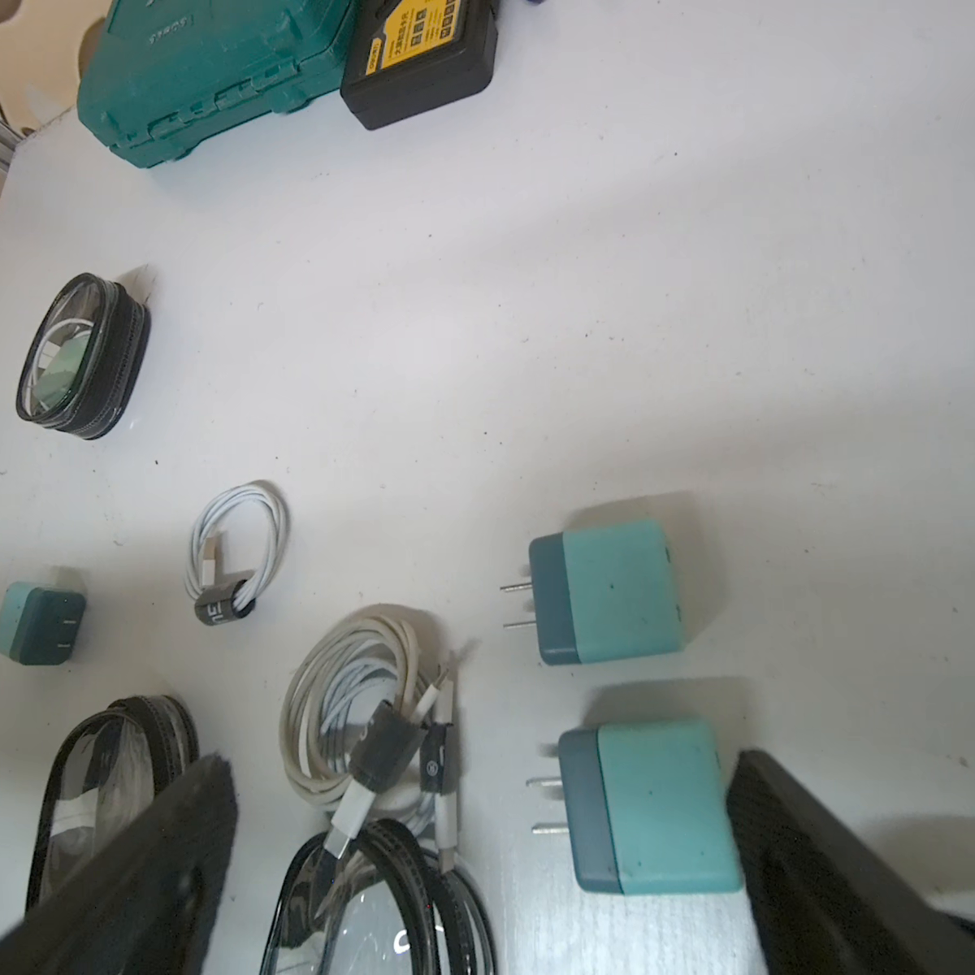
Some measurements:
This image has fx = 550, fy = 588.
sideways offset the small coil at <203, 558> vs gripper
=> left 0.151 m
If I wanted my jaws lined up with the filled pouch at <81, 355>, how far would I slide sideways?
=> left 0.265 m
From the tips of the fingers, how far forward along the approach axis is the filled pouch at <81, 355>?
=> 0.299 m
